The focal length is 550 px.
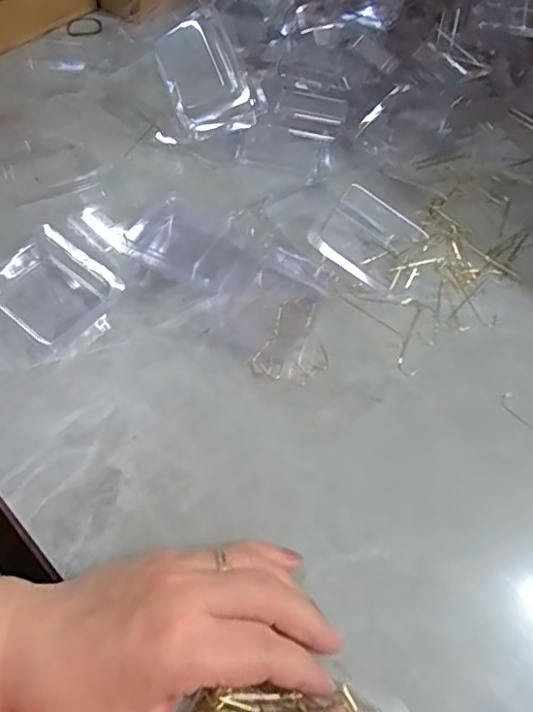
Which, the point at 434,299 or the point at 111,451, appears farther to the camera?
the point at 434,299

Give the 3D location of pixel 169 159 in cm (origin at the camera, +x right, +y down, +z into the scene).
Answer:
(-8.9, -18.0, 46.4)

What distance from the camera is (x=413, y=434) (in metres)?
0.373

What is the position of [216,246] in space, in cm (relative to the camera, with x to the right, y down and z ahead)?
(-4.0, -8.9, 41.9)

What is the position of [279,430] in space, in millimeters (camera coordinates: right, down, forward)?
(6, 40, 363)

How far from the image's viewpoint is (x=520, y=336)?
16.53 inches

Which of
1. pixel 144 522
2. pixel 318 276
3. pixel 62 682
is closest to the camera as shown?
pixel 62 682

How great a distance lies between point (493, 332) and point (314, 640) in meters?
0.242

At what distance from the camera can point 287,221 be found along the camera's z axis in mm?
448

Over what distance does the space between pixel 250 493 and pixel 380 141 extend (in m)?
0.346

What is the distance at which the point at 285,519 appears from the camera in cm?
34.0

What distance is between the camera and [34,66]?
0.511 m

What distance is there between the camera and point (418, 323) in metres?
0.413

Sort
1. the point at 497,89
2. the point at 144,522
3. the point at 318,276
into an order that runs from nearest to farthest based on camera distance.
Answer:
1. the point at 144,522
2. the point at 318,276
3. the point at 497,89

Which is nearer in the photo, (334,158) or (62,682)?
(62,682)

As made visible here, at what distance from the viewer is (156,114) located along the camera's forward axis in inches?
19.27

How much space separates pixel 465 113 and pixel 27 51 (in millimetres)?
477

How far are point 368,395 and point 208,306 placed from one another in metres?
0.125

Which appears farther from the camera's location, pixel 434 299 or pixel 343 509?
pixel 434 299

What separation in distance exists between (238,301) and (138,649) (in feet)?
0.726

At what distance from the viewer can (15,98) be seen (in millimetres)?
479

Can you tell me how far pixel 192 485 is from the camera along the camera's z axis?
1.118 feet

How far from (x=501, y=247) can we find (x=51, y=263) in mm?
360
